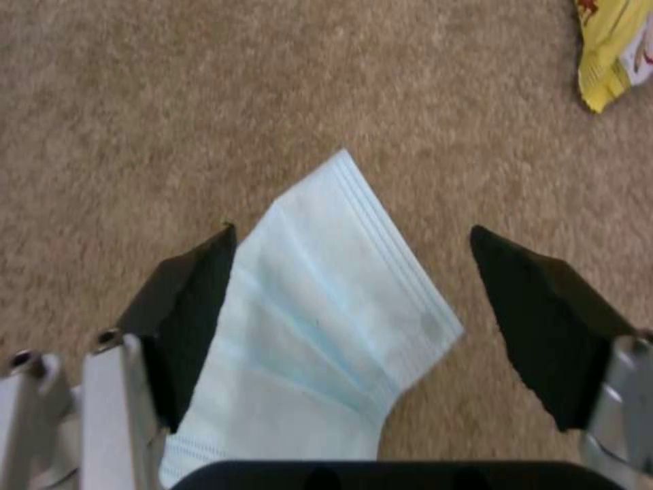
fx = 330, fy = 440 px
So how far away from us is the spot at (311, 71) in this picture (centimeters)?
18.8cm
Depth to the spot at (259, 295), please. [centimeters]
14.8cm
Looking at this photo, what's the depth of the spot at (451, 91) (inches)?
7.3in
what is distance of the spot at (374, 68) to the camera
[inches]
7.4in
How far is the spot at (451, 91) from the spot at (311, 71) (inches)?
3.1in
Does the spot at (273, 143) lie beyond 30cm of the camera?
nope
